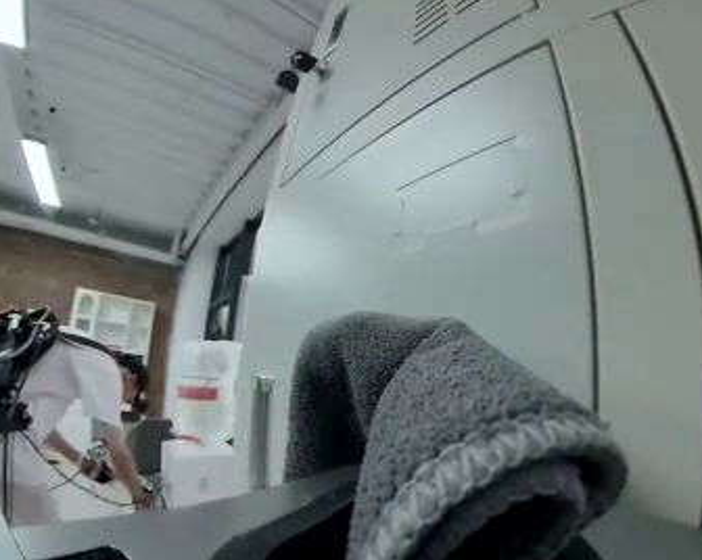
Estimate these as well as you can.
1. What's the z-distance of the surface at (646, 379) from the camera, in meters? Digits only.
0.055
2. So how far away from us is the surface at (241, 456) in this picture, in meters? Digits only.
0.246
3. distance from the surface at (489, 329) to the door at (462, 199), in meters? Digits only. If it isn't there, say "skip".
0.055
